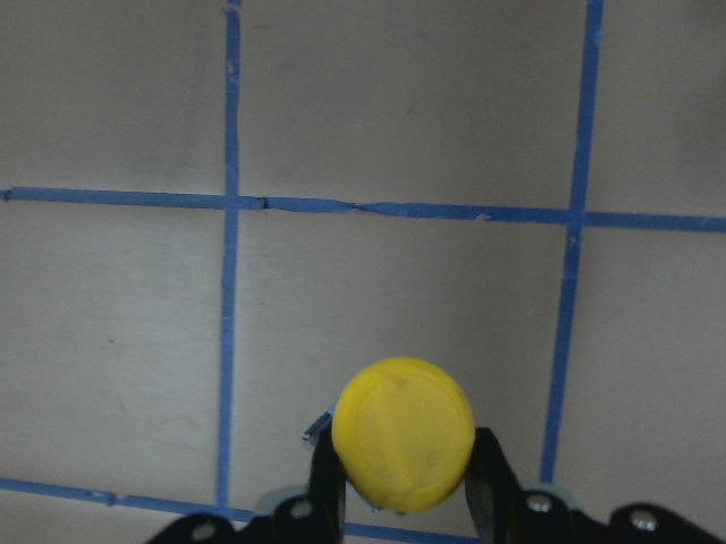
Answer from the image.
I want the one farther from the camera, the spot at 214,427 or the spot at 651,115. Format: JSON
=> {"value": "spot at 214,427"}
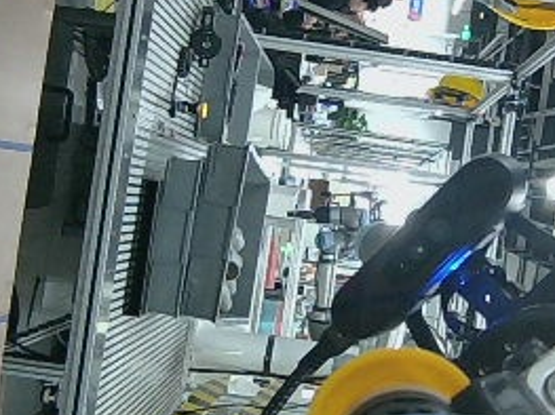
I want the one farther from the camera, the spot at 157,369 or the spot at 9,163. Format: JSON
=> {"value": "spot at 157,369"}
